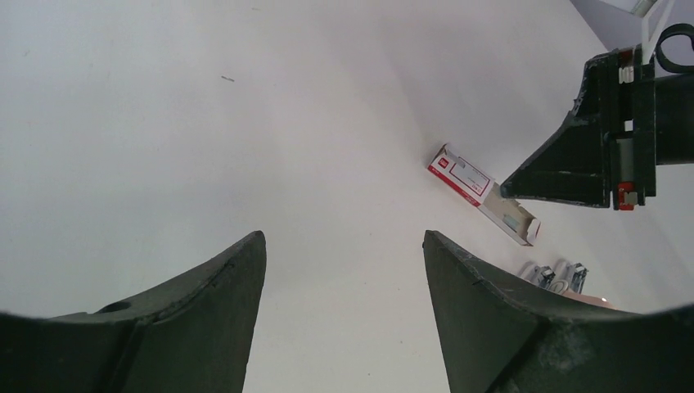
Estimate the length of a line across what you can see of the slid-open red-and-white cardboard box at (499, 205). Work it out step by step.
Actual size ~ 13.9 cm
Edges: (437, 154), (536, 236)
Size in pixels = sqrt((536 - 437)**2 + (236 - 154)**2) = 129 px
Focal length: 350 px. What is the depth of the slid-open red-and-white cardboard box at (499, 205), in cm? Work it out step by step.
Depth = focal length * actual size / size in pixels = 350 * 13.9 / 129 = 37.7 cm
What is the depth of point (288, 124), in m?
0.350
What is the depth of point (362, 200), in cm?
33.8
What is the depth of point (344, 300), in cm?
28.9
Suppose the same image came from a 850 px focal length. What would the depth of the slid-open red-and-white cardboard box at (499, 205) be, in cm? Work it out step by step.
Depth = focal length * actual size / size in pixels = 850 * 13.9 / 129 = 91.6 cm
